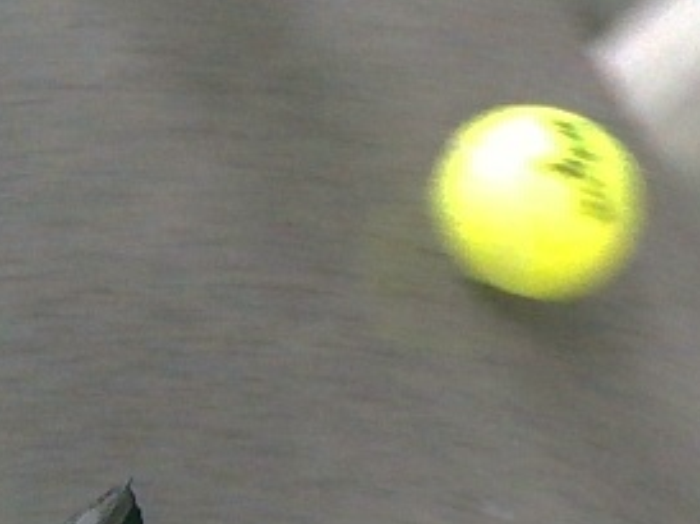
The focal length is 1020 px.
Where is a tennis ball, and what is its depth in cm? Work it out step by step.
Position in the image: (537, 192)
Edge pixels: (438, 168), (637, 234)
Size in pixels = sqrt((637 - 438)^2 + (234 - 168)^2) = 210 px
Actual size: about 7.6 cm
Depth = focal length * actual size / size in pixels = 1020 * 7.6 / 210 = 36.9 cm
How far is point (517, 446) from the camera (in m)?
0.370
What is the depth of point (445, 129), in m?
0.413
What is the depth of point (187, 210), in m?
0.336
